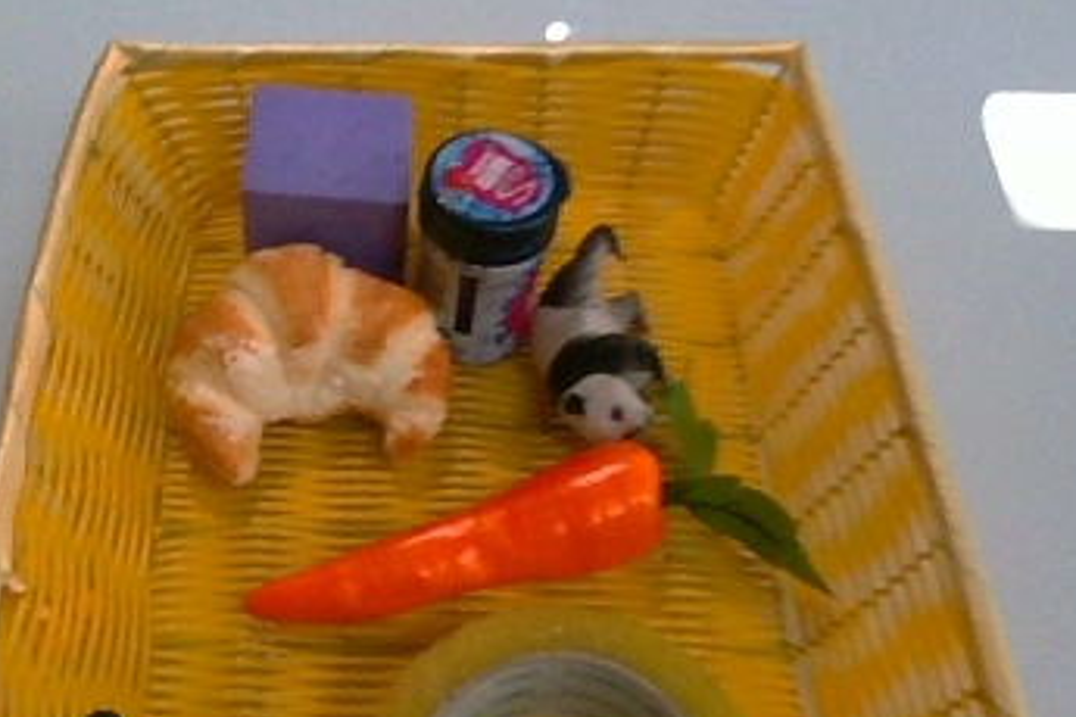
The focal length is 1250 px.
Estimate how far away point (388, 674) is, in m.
0.401
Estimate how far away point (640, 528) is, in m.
0.404
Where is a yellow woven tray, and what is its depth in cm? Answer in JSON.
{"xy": [63, 525], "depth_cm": 37.3}
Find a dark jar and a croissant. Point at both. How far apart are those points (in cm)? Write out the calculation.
Dark jar: at (491, 238), depth ≈ 40.2 cm
Croissant: at (310, 356), depth ≈ 41.8 cm
Offset across the image ≈ 7.1 cm
Depth offset = 41.8 − 40.2 = 1.6 cm
Distance = √(offset across the image² + depth offset²) = √(7.1² + 1.6²) = 7.3 cm
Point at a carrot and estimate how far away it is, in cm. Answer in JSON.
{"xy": [466, 550], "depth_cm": 39.6}
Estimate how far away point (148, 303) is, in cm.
45.1
